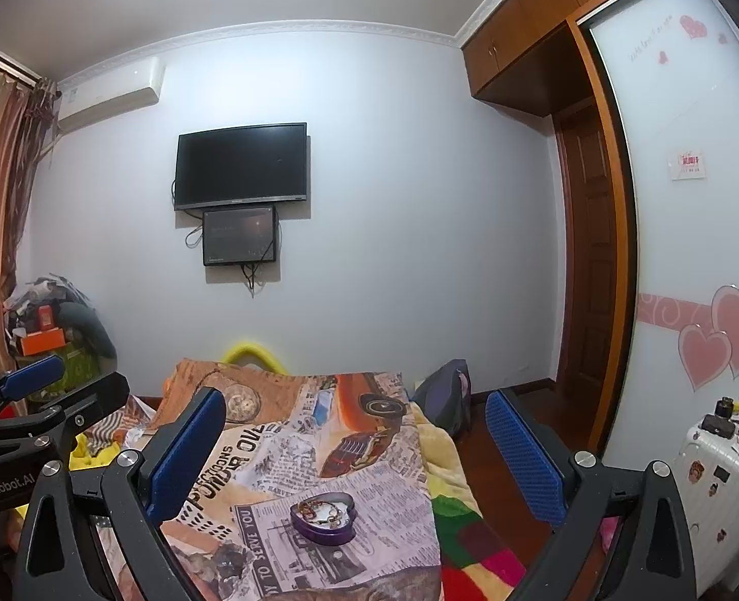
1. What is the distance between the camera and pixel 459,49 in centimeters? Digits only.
165
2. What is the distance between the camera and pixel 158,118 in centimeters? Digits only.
135
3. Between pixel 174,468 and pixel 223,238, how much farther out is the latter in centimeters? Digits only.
139
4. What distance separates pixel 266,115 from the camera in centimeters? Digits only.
149
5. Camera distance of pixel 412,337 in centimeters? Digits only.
181
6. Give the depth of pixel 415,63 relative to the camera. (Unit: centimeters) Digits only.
161
